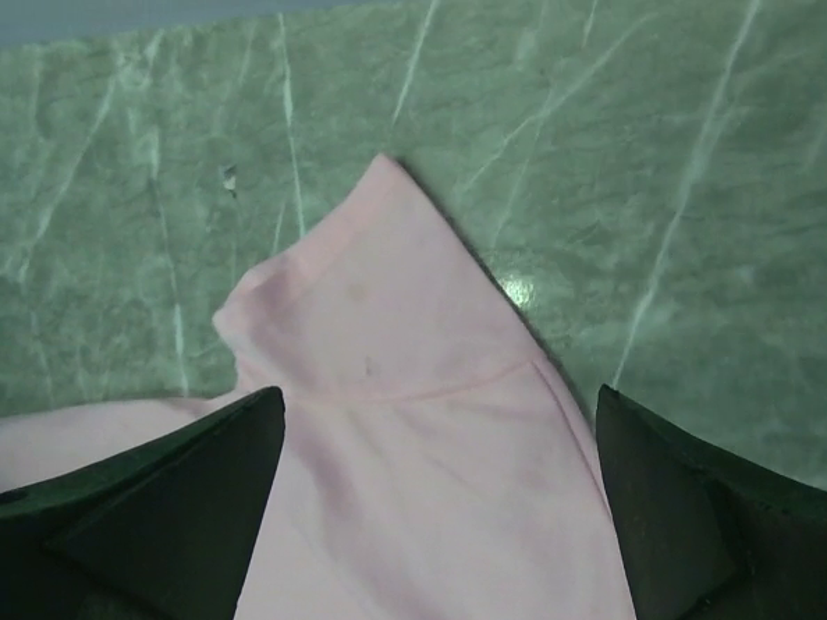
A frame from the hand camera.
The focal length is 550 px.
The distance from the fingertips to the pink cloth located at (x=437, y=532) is 17.2 centimetres.
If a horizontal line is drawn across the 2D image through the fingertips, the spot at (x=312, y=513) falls below it.
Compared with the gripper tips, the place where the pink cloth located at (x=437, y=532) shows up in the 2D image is lower.
